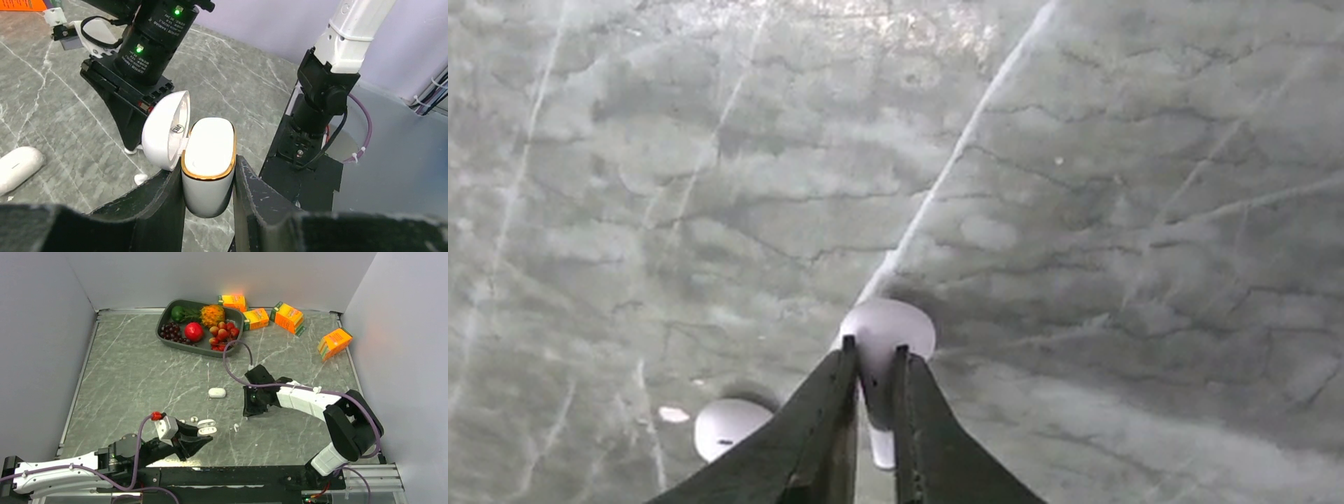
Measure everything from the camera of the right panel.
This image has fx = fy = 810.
The forward offset of the small white stemmed earbud at x=886, y=330 from the gripper's fingertips along the tool axis is 0.4 in.
